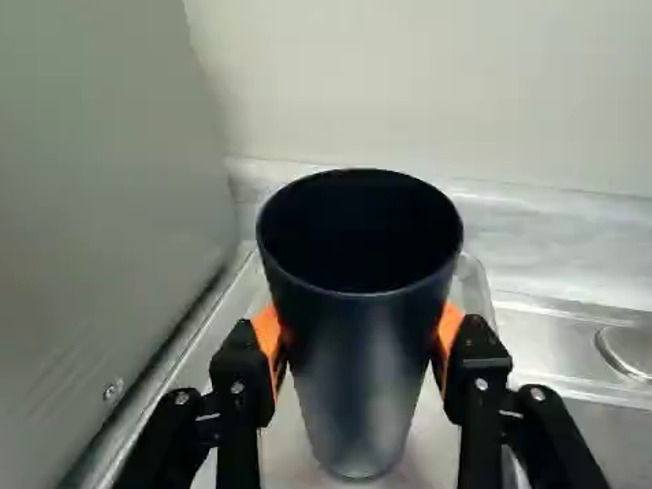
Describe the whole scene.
A black gripper with orange pads is grasping a tall dark cup that widens toward its open top. Below and behind it are a clear tray-like item and a shiny metal surface, with part of a round metal fitting at the right. A grey panel stands on the left and a plain pale wall is at the back.
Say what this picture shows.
A robotic gripper with orange pads holds a dark, empty-looking cup above a metal surface.
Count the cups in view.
One cup
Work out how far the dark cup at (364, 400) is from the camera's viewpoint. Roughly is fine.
13 centimetres.
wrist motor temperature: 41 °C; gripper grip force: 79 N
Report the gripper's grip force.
79 N
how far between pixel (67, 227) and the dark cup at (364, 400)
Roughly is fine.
17 centimetres.
